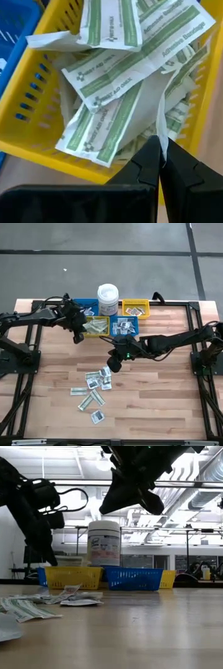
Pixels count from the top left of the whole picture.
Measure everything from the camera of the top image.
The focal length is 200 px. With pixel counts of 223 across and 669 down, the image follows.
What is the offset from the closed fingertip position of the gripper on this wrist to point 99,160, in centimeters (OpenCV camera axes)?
(-3.4, 0.8, 0.8)

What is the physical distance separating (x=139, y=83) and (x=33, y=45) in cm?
6.5

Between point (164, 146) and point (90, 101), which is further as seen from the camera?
point (90, 101)

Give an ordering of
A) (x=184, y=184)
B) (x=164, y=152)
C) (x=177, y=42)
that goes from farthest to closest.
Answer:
(x=177, y=42) > (x=164, y=152) > (x=184, y=184)

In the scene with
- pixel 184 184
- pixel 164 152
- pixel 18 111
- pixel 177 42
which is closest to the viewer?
pixel 184 184

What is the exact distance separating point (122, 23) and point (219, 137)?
0.12m

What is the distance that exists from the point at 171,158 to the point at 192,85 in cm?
6.6

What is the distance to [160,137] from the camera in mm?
98

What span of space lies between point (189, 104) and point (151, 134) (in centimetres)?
3.1

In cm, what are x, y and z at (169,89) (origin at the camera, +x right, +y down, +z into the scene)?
(3.6, -1.4, 12.1)

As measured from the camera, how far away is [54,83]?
0.514ft

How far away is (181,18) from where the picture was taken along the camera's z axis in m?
0.11

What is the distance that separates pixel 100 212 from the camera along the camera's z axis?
0.118 feet

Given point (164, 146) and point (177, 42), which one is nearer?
point (164, 146)

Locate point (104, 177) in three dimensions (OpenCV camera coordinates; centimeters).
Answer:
(-0.3, 3.6, 11.0)

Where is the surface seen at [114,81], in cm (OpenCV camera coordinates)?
(0.2, -1.8, 12.1)

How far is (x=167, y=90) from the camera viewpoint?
0.395 feet

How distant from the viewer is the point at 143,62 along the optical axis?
0.383ft

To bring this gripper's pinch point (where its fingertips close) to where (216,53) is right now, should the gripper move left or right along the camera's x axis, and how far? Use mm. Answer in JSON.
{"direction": "right", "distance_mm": 39}

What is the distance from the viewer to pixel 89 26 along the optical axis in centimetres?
11.8

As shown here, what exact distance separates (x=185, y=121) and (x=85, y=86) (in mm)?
65

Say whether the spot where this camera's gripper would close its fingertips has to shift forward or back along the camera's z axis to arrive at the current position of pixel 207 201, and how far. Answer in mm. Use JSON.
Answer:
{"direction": "back", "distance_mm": 62}

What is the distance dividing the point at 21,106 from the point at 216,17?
14.6cm

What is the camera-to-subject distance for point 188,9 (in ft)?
0.36

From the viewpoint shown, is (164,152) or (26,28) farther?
(26,28)

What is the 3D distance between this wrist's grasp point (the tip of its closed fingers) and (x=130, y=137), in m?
0.02

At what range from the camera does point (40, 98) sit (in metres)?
0.15
